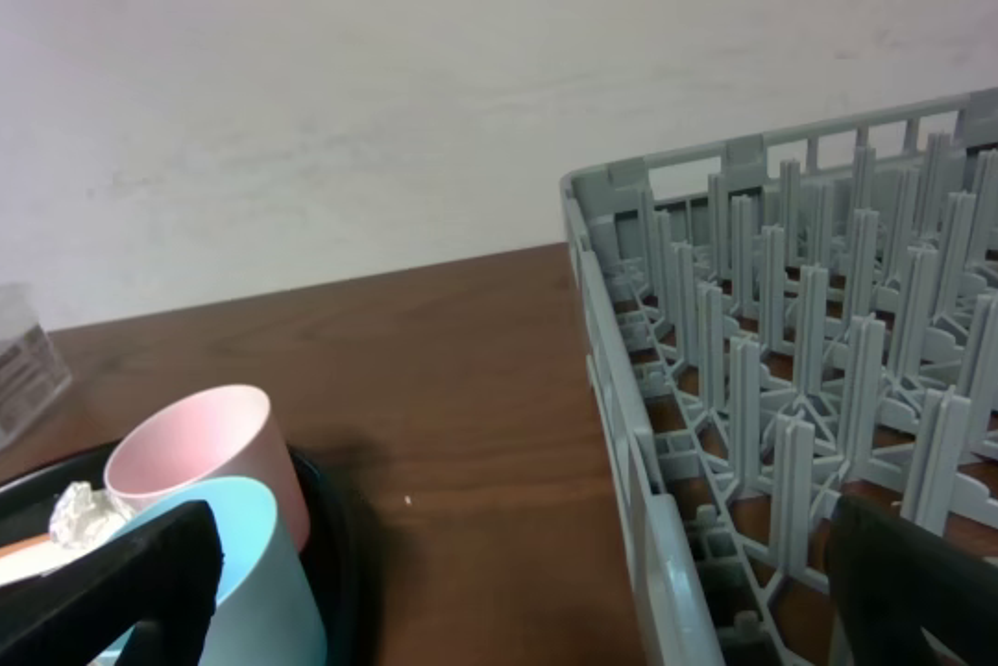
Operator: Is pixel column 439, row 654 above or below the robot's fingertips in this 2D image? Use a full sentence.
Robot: Pixel column 439, row 654 appears below the robot's fingertips in the 2D image.
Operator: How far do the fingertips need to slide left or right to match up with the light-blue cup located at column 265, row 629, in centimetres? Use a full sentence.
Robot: Measured sideways from the fingers, the position of the light-blue cup located at column 265, row 629 is 9.1 centimetres left.
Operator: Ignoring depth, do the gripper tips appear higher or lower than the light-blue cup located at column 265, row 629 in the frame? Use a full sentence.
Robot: The gripper tips are higher in the frame.
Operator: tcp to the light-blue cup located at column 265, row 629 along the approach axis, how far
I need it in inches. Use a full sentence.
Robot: The fingertips would draw level with the light-blue cup located at column 265, row 629 after a forward move of 2.9 inches.
